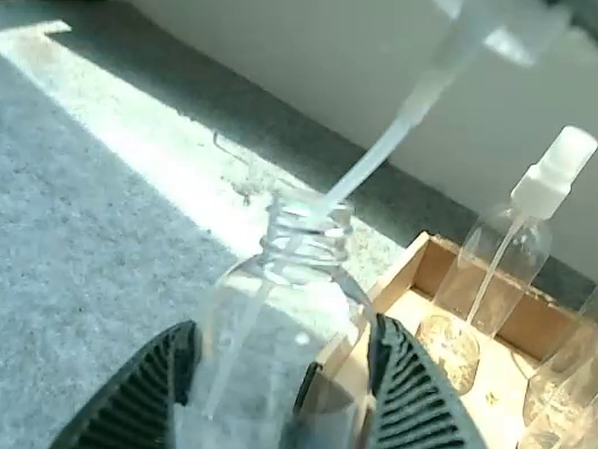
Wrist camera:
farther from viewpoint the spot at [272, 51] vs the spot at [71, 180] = the spot at [272, 51]
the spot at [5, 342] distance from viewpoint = 243 millimetres
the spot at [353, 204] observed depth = 432 millimetres
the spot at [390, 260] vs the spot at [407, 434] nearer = the spot at [407, 434]
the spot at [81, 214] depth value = 332 millimetres
